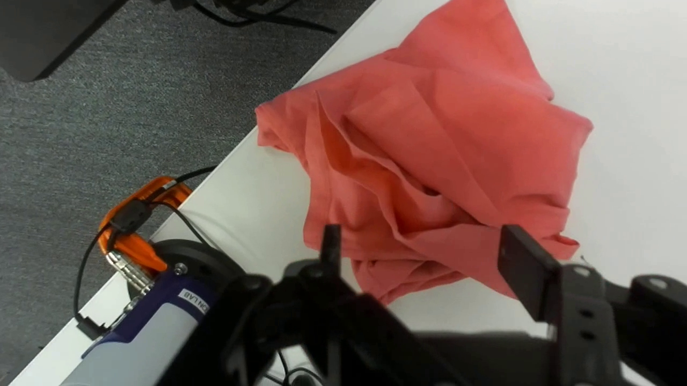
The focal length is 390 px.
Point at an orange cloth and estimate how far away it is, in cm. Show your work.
Position in the image: (430, 138)
Opposite edges: (306, 243), (556, 106)
Size in the image = √((556 − 306)² + (243 − 106)²) = 285 px
Real size ≈ 19.8 cm
Distance = focal length × real size ÷ size in the image = 390 × 19.8 ÷ 285 = 27.1 cm
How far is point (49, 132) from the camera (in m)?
1.373
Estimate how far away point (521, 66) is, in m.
0.299
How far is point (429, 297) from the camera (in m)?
0.434
